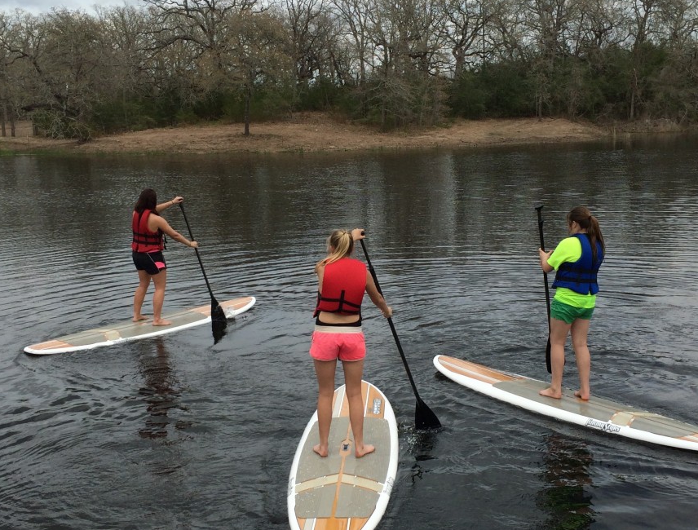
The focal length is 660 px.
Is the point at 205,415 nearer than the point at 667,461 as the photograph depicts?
No

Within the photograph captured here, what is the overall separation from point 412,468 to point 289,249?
34.8ft

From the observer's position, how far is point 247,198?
83.7 ft

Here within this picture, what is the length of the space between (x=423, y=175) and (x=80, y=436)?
86.1 feet

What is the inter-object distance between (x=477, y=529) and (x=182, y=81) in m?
56.9

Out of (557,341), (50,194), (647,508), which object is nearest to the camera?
(647,508)

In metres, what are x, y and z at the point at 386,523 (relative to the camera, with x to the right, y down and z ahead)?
(0.30, 2.09, 5.30)

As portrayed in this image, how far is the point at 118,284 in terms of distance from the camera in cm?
1315

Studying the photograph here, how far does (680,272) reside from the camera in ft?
40.7

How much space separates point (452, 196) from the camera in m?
24.3

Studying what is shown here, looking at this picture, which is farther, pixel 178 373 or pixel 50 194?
pixel 50 194

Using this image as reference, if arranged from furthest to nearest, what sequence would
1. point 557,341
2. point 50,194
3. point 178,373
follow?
point 50,194, point 178,373, point 557,341

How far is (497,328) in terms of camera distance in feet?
32.1

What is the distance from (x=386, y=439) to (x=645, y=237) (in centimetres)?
1172

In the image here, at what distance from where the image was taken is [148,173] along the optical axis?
3515cm

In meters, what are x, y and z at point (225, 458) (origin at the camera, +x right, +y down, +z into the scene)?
(-1.18, 1.86, 6.31)

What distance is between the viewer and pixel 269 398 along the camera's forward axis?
7693mm

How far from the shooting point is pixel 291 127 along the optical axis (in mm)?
55883

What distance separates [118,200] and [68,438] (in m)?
20.2

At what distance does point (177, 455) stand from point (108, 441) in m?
0.86

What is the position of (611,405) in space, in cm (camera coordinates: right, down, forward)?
(276, 148, 697)

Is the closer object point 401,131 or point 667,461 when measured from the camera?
point 667,461

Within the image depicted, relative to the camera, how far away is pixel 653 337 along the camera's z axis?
904cm
